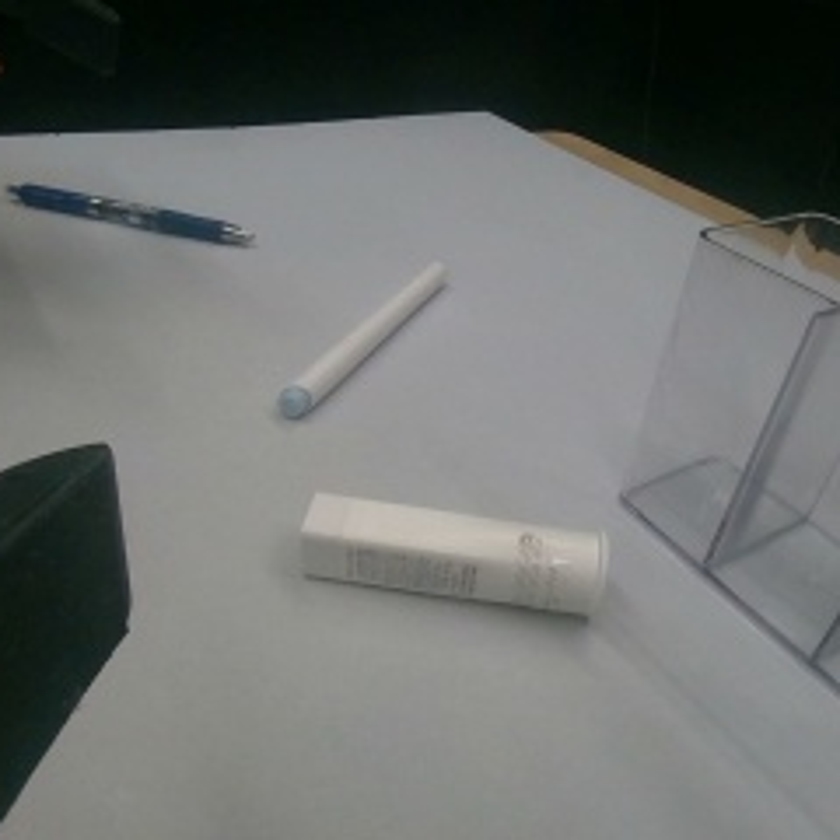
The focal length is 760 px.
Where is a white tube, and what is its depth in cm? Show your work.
Location: (372, 544)
Edge pixels: (301, 533), (603, 576)
Size in pixels = √((603 - 301)² + (576 - 533)²) = 305 px
Physical size ≈ 8.7 cm
Distance from the camera = focal length · physical size / size in pixels = 760 · 8.7 / 305 = 21.7 cm
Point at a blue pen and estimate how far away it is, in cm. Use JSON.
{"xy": [99, 208], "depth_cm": 43.0}
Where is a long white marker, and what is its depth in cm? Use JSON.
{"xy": [348, 355], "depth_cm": 32.0}
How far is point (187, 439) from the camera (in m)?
0.280
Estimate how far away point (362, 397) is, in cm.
31.4
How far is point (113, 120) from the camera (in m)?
0.869
